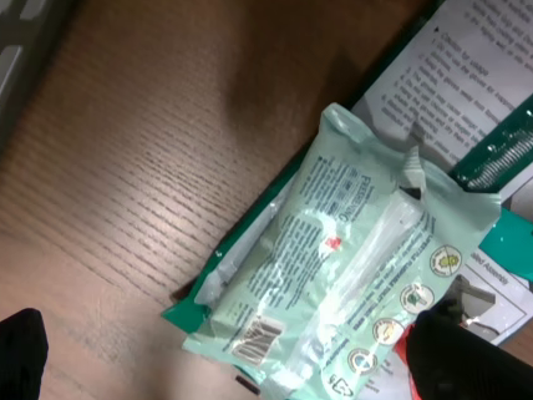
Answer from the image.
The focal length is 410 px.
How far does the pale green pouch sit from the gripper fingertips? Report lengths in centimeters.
Approximately 8.9 centimeters
